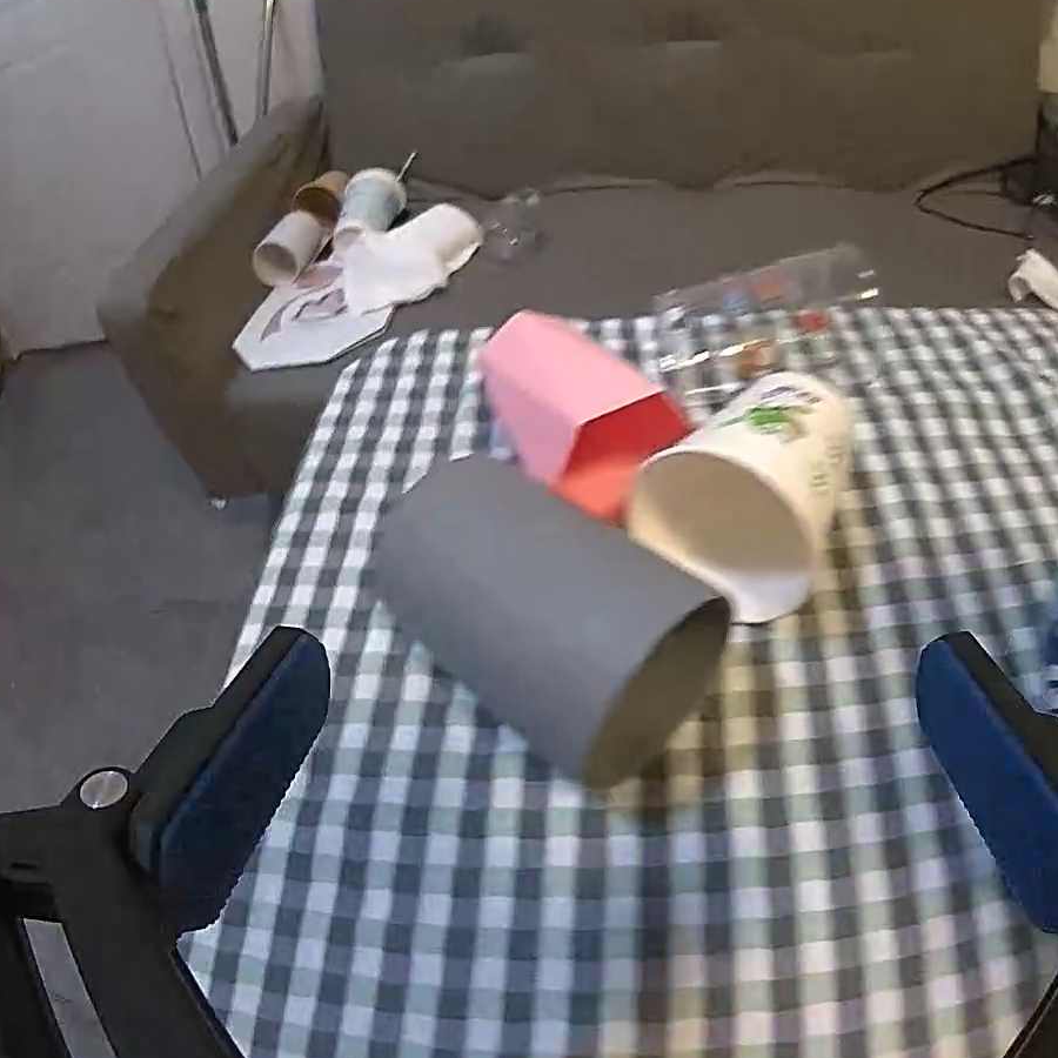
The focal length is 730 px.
the move from the white paper cup at column 736, row 504 to the gray cup at column 578, row 636 in camera left/right, up/down, forward/back? [meters]
Answer:
left 0.049 meters; down 0.028 meters; back 0.057 meters
Is the gray cup at column 578, row 636 thinner than 0.04 meters in width?
Answer:
nope
